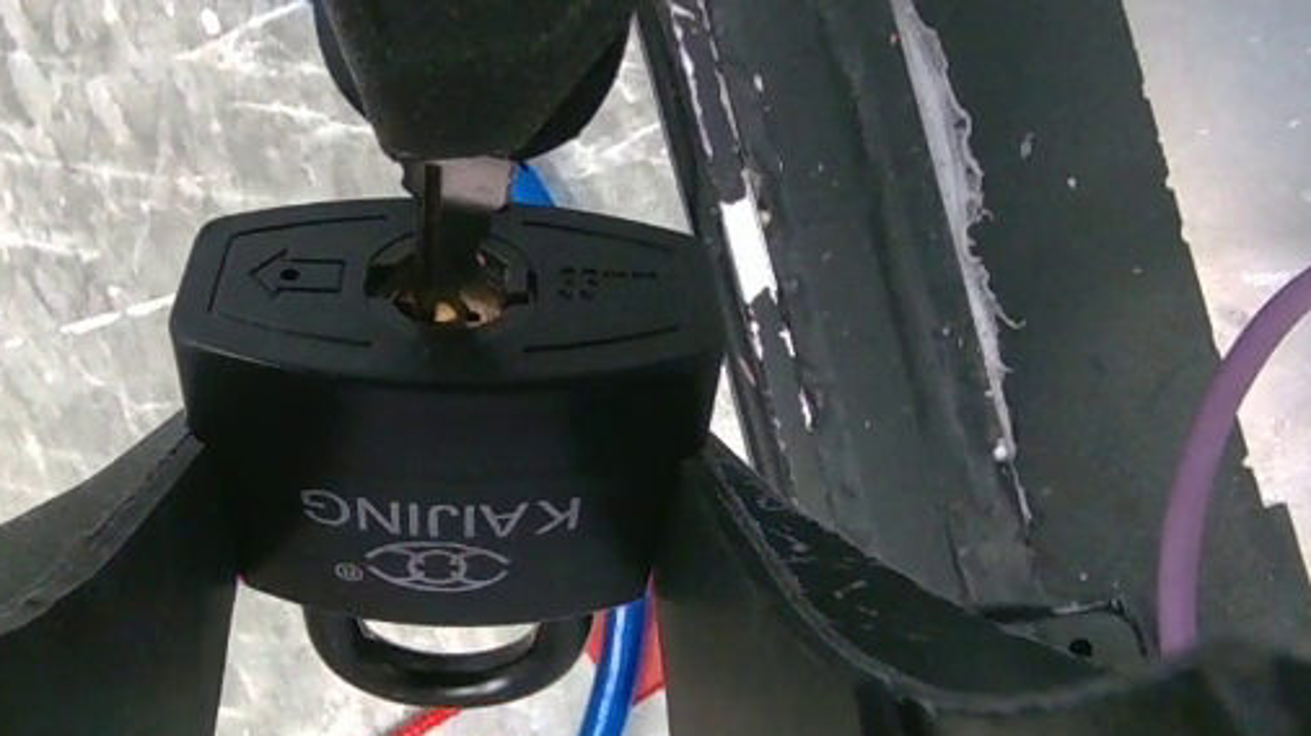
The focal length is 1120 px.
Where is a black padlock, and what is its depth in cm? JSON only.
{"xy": [441, 460], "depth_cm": 11.3}
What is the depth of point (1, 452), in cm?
39.8
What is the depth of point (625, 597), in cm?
13.4
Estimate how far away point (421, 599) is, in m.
0.130
